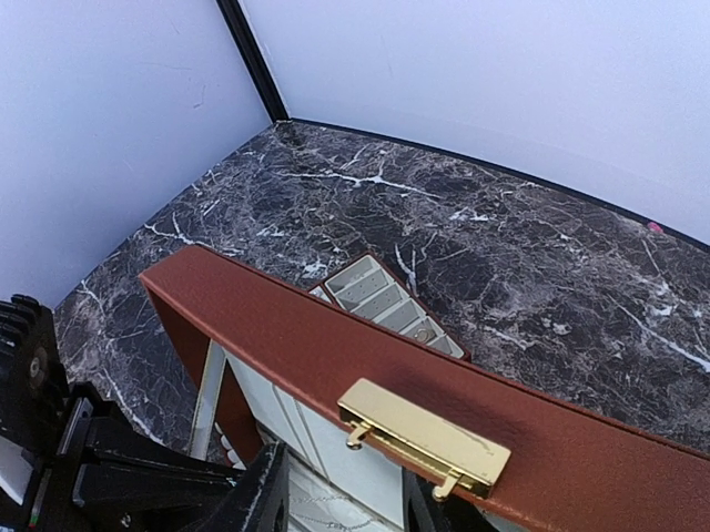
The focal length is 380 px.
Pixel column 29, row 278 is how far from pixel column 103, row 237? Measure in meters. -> roughly 0.175 m
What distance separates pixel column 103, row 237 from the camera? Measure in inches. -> roughly 24.9 in
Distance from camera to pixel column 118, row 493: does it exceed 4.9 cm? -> yes
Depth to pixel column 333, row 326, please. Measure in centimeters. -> roughly 9.8 cm
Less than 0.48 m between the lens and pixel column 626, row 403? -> yes
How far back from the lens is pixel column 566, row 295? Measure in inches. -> roughly 12.0 in
